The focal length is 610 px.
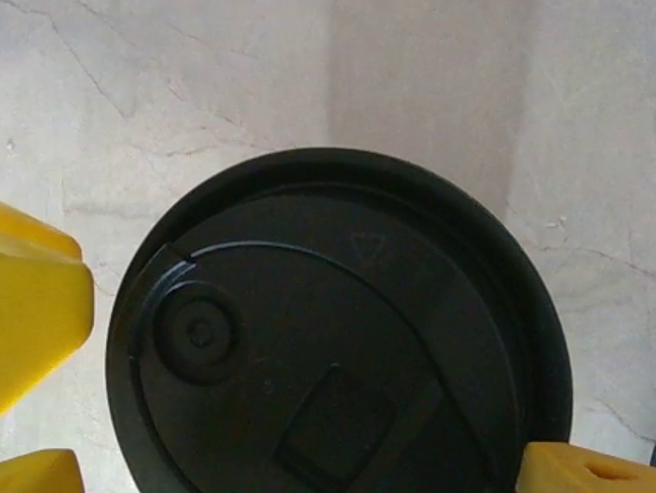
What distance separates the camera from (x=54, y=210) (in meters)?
0.266

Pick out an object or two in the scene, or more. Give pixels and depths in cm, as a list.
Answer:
- lid (327,375): 10.0 cm

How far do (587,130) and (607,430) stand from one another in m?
0.101

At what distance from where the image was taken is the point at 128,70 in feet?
0.818

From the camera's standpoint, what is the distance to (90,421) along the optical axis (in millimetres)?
269

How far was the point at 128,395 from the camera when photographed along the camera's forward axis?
10.9 cm

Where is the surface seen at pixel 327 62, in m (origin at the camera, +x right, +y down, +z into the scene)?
(-0.001, -0.068, 0.226)

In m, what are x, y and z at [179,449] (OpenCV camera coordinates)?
(-0.027, 0.036, 0.107)

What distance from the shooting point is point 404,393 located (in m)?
0.098

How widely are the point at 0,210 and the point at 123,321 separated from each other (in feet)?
0.143

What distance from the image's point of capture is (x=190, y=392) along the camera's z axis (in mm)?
106

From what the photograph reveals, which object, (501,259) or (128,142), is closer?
(501,259)

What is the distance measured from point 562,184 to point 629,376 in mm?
67

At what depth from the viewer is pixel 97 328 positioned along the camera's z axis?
264 millimetres

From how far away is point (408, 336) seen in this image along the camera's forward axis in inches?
3.81

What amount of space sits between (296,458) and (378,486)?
0.047 feet

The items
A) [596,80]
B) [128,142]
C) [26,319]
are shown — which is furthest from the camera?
[128,142]

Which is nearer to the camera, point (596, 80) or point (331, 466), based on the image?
point (331, 466)
